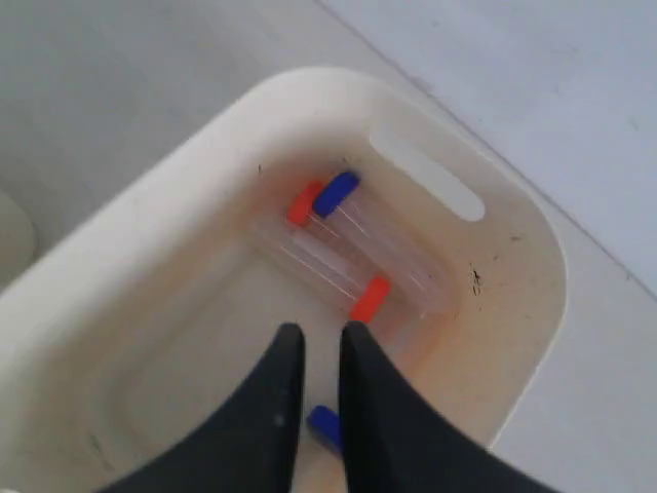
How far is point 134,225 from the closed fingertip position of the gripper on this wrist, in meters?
0.153

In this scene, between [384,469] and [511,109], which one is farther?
[511,109]

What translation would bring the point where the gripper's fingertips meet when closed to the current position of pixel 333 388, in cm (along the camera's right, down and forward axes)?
(0.4, 7.3, 20.4)

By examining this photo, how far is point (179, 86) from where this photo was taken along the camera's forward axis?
1.300 ft

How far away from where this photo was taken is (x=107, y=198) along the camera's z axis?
0.356 meters

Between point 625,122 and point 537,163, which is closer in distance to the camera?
point 625,122

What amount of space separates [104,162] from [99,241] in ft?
0.528

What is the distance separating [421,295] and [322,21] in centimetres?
24.7

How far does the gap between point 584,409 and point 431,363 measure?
117 millimetres

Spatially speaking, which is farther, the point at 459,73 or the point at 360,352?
the point at 459,73

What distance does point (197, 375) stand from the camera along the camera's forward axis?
0.317m

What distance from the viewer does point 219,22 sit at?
1.390 ft

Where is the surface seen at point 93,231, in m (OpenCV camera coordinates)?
(-0.100, 0.003, 0.219)

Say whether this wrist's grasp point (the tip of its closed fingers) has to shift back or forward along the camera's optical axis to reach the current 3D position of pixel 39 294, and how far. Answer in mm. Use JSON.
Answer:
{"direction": "forward", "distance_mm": 96}

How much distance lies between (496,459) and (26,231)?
34.9 cm

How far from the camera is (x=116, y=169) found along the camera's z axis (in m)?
0.365

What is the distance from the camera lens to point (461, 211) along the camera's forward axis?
0.889 ft

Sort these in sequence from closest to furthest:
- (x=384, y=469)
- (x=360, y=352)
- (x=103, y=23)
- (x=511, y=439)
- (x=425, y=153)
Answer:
(x=384, y=469) < (x=360, y=352) < (x=425, y=153) < (x=511, y=439) < (x=103, y=23)

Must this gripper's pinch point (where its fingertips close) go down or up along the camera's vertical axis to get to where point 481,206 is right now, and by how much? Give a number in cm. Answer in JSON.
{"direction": "up", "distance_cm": 4.1}

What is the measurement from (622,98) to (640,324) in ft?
0.575

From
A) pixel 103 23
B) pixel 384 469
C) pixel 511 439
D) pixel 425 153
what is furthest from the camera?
pixel 103 23

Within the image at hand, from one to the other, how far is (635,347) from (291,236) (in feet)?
0.861

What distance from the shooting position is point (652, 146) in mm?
309

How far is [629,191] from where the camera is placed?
0.344 meters

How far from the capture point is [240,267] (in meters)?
0.344

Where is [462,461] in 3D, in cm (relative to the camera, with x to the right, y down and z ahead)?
(1.8, 3.1, 6.6)

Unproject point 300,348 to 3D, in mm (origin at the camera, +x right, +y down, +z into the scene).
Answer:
(-5, 25, 104)
